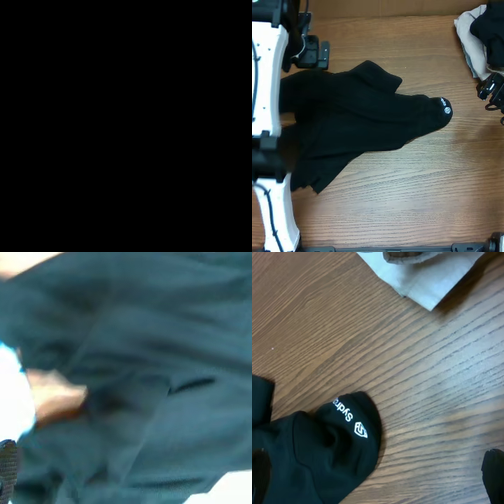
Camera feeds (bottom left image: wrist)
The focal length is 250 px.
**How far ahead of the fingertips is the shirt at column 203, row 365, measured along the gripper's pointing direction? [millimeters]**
Something like 200 mm.

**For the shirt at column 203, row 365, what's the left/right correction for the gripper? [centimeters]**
Roughly 7.5 cm to the right for the shirt at column 203, row 365.

